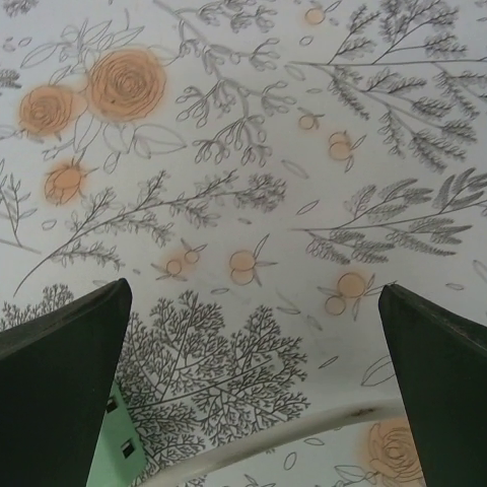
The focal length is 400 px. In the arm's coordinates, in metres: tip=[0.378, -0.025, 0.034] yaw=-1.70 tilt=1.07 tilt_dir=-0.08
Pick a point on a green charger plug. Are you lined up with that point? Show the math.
Green charger plug: at (120, 459)
Spot straight below the gripper: (259, 296)
Offset right in the image: about -0.050 m
Offset up in the image: about -0.060 m
Image right, in the arm's axes = (cos(yaw), sin(yaw)) = (cos(-1.70), sin(-1.70)) = (-0.129, -0.992)
Image up, in the arm's axes = (-sin(yaw), cos(yaw)) = (0.992, -0.129)
Move = offset right * image right + offset up * image up = -0.050 * (-0.129, -0.992) + (-0.060) * (0.992, -0.129) = (-0.053, 0.057) m
Goal = tip + move = (0.378, -0.025) + (-0.053, 0.057) = (0.325, 0.032) m
Length of the move = sqrt((-0.053)^2 + 0.057^2) = 0.078 m
Lined up (within 0.02 m)? 0.078 >= 0.02, so no
